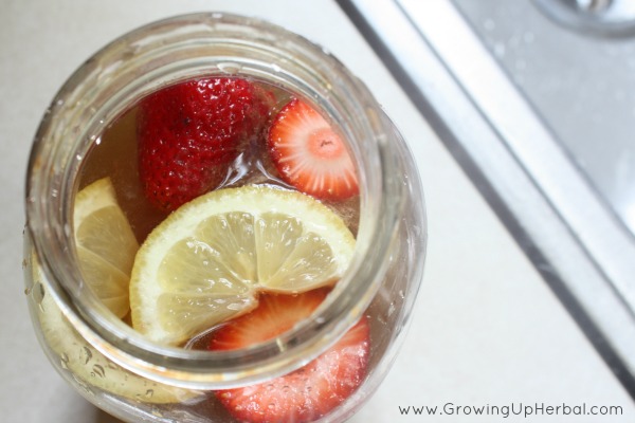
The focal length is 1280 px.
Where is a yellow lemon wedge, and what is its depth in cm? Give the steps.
Location: (232, 259)
Endpoints: (130, 297), (340, 219)
Size in pixels = √((340 - 130)² + (297 - 219)²) = 224 px
Real size ≈ 4.9 cm
Distance = focal length × real size / size in pixels = 1280 × 4.9 / 224 = 28.0 cm
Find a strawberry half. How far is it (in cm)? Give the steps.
Location: (195, 135)
Endpoints: (144, 191), (247, 80)
Size in pixels = √((247 - 144)² + (191 - 80)²) = 151 px
Real size ≈ 3.5 cm
Distance = focal length × real size / size in pixels = 1280 × 3.5 / 151 = 29.7 cm
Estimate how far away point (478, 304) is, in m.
0.36
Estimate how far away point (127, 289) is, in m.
0.28
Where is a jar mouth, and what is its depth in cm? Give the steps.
Location: (171, 67)
Endpoints: (114, 41), (321, 349)
Size in pixels = √((321 - 114)² + (349 - 41)²) = 371 px
Real size ≈ 7.7 cm
Distance = focal length × real size / size in pixels = 1280 × 7.7 / 371 = 26.6 cm
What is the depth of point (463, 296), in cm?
35.8
